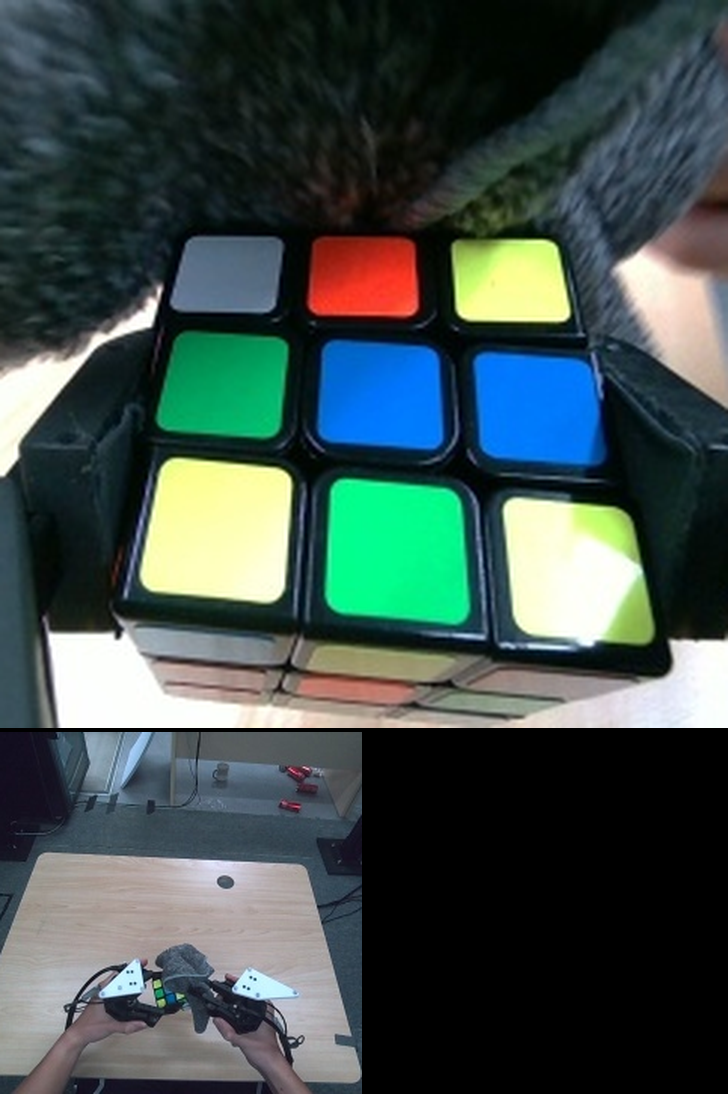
Say the depth of pixel (x=477, y=501). Give it in millimeters. -> 84 millimeters.
Say the depth of pixel (x=584, y=450). Give it in millimeters. -> 85 millimeters.
Say the depth of pixel (x=495, y=574). Give it in millimeters. -> 75 millimeters.
Say the depth of pixel (x=337, y=550). Give it in millimeters. -> 75 millimeters.
Say the depth of pixel (x=559, y=362). Give it in millimeters. -> 92 millimeters.
